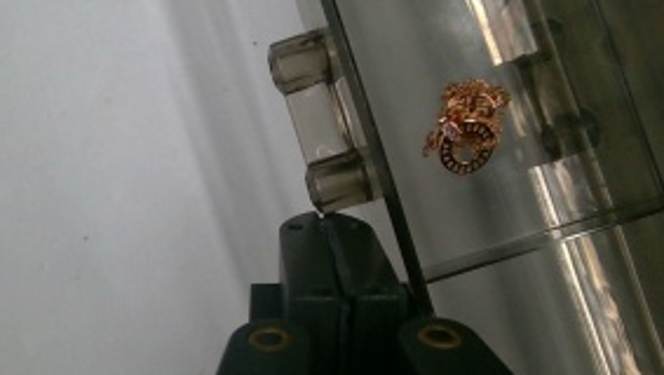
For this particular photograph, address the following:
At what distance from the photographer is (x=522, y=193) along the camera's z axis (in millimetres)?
158

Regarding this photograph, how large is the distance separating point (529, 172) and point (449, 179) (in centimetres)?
2.4

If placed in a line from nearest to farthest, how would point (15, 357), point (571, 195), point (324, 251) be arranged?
point (324, 251)
point (15, 357)
point (571, 195)

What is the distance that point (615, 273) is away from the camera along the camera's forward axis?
15.9 cm

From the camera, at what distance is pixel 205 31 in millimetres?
150

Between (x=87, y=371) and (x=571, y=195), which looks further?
(x=571, y=195)

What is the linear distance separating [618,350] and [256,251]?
11.0cm

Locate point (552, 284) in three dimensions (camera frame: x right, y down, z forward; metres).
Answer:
(0.064, 0.029, 0.155)

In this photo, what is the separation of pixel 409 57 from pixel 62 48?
0.336 feet

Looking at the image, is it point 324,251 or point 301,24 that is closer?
point 324,251

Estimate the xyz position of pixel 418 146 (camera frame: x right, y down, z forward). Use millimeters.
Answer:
(25, -12, 155)

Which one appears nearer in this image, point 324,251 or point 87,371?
point 324,251

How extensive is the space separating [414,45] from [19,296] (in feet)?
0.446

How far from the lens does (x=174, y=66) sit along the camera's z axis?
0.484 feet

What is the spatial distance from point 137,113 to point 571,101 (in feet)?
0.425

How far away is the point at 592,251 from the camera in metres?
0.158

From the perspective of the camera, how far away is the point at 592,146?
16.2 centimetres

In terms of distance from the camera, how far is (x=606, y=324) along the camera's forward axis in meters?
0.156

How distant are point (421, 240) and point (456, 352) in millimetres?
84

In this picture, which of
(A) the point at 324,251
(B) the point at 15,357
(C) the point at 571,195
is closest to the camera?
(A) the point at 324,251

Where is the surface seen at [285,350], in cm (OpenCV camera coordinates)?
(-0.6, 2.2, 6.6)

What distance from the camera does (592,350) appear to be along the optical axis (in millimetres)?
154

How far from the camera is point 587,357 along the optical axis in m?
0.154
